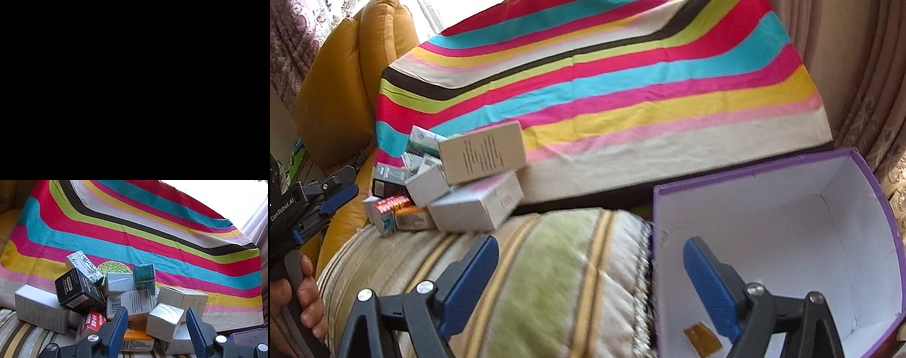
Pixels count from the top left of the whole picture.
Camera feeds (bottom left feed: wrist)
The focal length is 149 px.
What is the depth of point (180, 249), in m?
0.52
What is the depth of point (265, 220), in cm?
54.0
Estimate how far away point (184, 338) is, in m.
0.20
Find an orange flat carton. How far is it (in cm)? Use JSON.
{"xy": [137, 341], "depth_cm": 18.6}
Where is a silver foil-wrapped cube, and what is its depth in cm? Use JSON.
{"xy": [163, 321], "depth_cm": 18.3}
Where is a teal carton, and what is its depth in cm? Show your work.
Position in the image: (145, 275)
Edge pixels: (133, 279), (155, 279)
Size in the image = 155 − 133 = 22 px
Physical size ≈ 3.0 cm
Depth = focal length × physical size / size in the image = 149 × 3.0 / 22 = 20.3 cm
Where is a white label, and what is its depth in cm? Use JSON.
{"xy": [78, 301], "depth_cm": 15.9}
